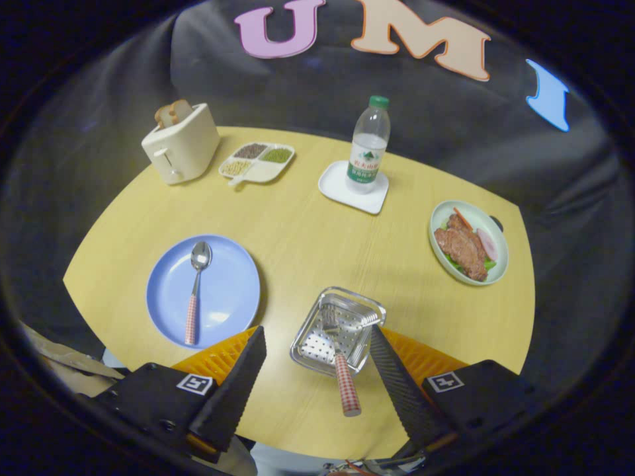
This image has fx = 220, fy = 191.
From where the picture was taken, point <310, 287> is about 12.7in away.
Relative to the camera, point <241, 118> sits at a depth of 25.9in.
Point <396, 256> has a depth from the camera of 13.8in.
Between point <319, 253> and point <285, 204>, the lens is nearest to point <319, 253>.
The estimated depth of point <471, 168> from the camera is 19.3in.
